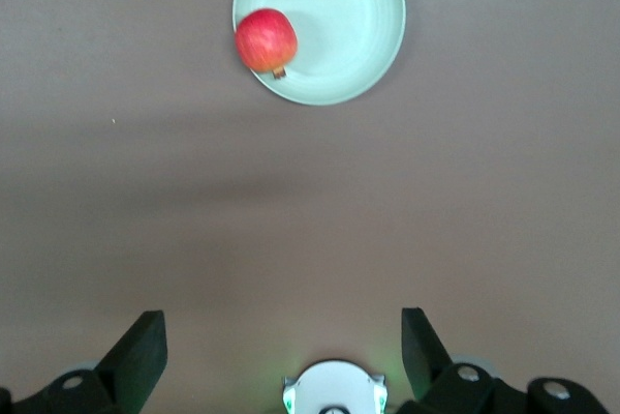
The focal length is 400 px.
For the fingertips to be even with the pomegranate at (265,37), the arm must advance 13.5 in.
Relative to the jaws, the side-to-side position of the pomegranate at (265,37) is 1.6 in to the left.
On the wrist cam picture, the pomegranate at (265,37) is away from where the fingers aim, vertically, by 7.1 in up.
